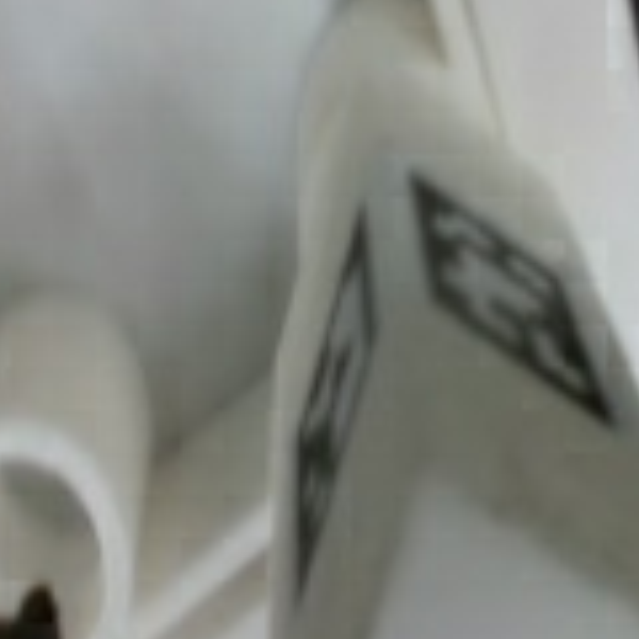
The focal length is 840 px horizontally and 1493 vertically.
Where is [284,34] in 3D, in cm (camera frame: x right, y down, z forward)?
(-0.6, -2.9, 15.0)

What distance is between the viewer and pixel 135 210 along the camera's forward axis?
158 mm

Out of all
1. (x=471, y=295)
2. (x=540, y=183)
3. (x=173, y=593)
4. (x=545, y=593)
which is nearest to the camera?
(x=545, y=593)

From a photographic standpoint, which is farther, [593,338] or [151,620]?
[151,620]

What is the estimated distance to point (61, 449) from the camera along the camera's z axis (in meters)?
0.141

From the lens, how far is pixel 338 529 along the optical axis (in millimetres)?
81

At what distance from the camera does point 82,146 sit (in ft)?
0.507

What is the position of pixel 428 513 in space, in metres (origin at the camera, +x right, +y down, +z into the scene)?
(0.008, 0.008, 0.064)

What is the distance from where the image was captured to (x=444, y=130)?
116 millimetres

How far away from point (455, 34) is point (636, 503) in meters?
0.058

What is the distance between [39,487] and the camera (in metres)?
0.172

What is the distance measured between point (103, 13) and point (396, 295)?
86 mm

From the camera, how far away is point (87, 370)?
0.154 m

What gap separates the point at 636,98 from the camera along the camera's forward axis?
12.5cm

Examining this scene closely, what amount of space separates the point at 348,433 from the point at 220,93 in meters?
0.078

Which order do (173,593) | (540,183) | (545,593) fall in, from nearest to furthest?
(545,593), (540,183), (173,593)

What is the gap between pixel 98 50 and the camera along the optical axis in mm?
150

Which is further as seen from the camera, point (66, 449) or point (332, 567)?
point (66, 449)

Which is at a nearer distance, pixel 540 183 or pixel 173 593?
pixel 540 183

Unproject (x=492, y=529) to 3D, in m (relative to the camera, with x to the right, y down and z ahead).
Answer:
(0.013, 0.009, 0.065)
